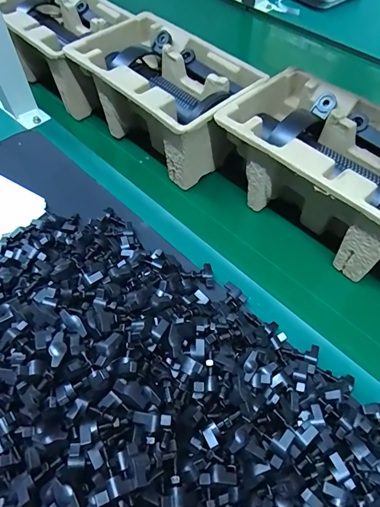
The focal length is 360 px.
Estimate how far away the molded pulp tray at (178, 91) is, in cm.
47.4
